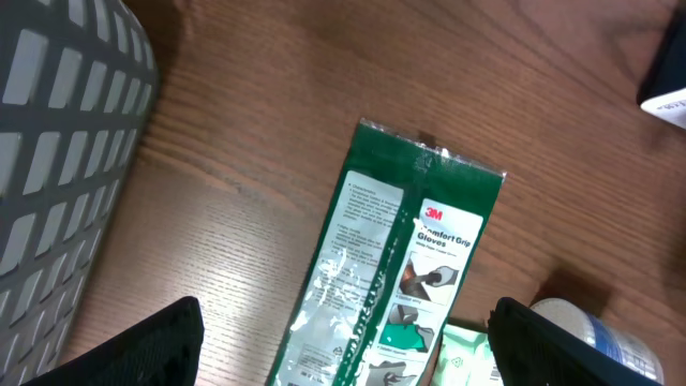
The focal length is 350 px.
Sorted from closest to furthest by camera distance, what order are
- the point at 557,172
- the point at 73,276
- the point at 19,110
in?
the point at 19,110
the point at 73,276
the point at 557,172

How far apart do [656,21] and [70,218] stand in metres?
0.481

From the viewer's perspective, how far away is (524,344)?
0.258 ft

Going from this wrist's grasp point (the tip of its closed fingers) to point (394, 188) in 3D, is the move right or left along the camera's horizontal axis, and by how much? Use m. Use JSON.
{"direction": "right", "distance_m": 0.042}

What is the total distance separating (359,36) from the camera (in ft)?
0.935

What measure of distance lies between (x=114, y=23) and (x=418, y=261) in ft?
0.865

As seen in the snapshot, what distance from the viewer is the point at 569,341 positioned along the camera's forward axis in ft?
0.225

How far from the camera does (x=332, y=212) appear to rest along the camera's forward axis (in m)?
0.296

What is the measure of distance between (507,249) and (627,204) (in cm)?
13.2

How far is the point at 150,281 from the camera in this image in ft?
0.958

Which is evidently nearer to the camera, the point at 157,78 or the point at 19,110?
the point at 19,110

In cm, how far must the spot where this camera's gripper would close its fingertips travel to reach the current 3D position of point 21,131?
12.9

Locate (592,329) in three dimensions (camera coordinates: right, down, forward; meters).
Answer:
(0.202, 0.112, 0.283)

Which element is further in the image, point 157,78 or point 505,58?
point 505,58

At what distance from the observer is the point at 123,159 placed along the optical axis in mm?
226

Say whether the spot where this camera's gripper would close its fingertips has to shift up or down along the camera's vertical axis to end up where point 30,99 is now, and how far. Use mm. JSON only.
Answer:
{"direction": "up", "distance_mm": 67}

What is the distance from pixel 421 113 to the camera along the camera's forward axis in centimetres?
30.1

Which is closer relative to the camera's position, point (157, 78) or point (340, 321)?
point (157, 78)

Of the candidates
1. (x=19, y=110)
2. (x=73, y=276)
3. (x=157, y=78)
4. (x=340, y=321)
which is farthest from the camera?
(x=340, y=321)

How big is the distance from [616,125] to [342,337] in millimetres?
323

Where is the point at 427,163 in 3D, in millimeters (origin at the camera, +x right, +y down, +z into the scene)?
(69, -25, 299)

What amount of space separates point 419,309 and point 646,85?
299 mm

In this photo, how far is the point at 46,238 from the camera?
0.164m

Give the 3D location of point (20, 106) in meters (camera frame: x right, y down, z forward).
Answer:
(-0.110, -0.029, 0.117)

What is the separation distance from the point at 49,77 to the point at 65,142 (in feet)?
0.111

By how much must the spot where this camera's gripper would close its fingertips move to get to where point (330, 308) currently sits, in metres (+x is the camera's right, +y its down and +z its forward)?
(-0.012, 0.066, 0.207)

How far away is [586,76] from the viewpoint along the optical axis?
316mm
